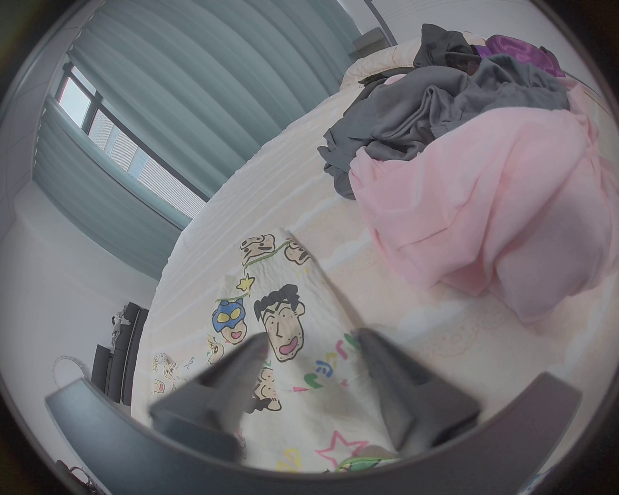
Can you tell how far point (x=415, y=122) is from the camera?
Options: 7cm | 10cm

10cm

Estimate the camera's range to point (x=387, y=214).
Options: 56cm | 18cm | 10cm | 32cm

10cm

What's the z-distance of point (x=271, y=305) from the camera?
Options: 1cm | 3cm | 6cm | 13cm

13cm

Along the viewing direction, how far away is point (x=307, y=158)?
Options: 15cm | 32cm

32cm

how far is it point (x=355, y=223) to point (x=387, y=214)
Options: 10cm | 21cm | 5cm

5cm

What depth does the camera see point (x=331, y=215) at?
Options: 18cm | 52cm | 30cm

18cm

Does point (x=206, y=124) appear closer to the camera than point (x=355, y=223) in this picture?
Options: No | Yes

No

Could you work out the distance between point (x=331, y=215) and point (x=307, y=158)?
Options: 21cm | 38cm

21cm

